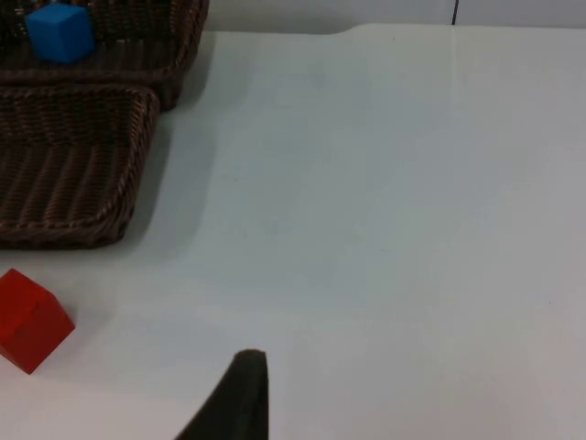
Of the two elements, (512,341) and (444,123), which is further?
(444,123)

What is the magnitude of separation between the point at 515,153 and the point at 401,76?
6.63 inches

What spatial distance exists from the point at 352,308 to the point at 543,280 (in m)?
0.159

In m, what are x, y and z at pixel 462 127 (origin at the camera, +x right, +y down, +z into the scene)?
(0.179, -0.114, 0.589)

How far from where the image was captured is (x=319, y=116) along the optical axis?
61.4 cm

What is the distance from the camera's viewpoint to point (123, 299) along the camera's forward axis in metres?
0.472

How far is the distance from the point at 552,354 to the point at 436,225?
0.145 m

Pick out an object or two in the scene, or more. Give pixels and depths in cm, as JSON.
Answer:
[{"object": "red cube", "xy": [30, 319], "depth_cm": 41.3}]

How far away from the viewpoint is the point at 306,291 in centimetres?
46.7

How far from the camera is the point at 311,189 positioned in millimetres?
544

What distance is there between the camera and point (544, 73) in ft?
2.104

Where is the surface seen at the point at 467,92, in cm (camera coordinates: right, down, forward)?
(19.6, -16.1, 62.8)

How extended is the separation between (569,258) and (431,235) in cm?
11.3

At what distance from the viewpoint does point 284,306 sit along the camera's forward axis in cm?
45.8

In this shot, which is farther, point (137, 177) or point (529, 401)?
point (137, 177)

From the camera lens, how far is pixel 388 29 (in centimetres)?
71.9

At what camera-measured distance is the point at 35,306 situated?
0.415 meters

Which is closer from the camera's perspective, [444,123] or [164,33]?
[444,123]
